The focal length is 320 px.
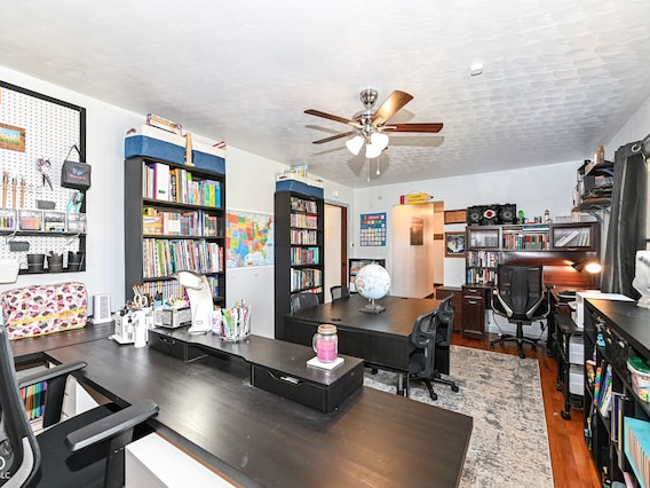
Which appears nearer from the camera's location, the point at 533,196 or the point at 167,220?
the point at 167,220

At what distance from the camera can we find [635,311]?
1.68 metres

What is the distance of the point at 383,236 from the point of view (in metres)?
6.16

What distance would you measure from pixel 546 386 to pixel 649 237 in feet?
5.31

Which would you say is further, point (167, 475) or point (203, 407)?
point (203, 407)

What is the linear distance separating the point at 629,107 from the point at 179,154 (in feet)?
12.9

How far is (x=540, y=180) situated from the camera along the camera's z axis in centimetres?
474

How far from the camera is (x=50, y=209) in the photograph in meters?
2.34

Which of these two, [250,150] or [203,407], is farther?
[250,150]

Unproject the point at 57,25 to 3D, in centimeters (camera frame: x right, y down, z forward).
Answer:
(-145, -118, 173)

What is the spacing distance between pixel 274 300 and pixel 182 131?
2460 millimetres

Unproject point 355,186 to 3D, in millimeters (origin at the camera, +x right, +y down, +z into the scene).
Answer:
(587, -1119, 6193)

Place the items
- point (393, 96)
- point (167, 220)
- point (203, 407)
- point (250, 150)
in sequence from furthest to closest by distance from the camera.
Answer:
point (250, 150) > point (167, 220) > point (393, 96) > point (203, 407)

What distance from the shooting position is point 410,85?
7.78ft

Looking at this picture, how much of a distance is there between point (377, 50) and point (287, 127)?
143cm

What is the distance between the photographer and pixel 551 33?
1.78 m

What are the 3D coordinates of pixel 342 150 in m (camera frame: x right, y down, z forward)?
(0.22, -1.16, 3.98)

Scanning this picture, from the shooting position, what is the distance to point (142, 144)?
2627 millimetres

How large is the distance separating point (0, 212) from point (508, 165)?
553 cm

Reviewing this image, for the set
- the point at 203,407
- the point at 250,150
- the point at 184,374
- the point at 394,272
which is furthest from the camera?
the point at 394,272

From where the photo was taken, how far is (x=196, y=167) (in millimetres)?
3080

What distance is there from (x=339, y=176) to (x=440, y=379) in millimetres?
3454

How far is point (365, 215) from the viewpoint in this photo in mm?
6366
